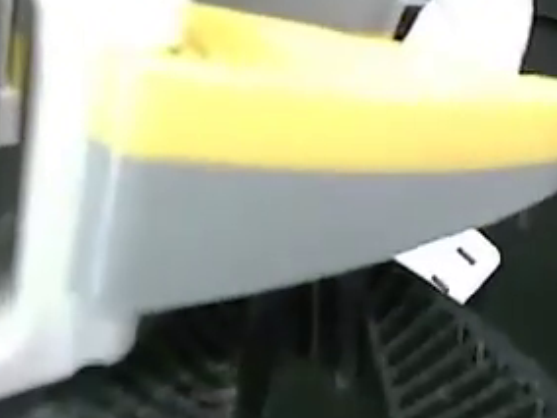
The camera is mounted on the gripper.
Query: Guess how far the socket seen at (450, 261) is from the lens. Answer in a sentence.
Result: The socket seen at (450, 261) sits about 0.287 metres away.
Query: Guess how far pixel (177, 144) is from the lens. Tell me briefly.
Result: Somewhere near 0.073 metres.
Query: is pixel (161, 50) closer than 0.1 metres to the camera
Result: Yes
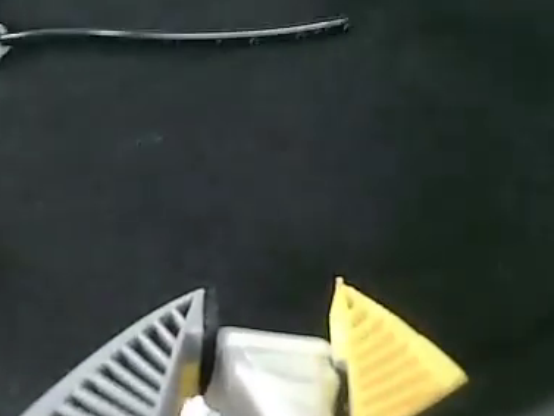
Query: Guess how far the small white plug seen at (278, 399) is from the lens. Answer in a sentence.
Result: The small white plug seen at (278, 399) sits about 0.103 metres away.
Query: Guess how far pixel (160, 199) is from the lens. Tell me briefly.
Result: Somewhere near 0.205 metres.
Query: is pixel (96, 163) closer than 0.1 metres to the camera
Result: No
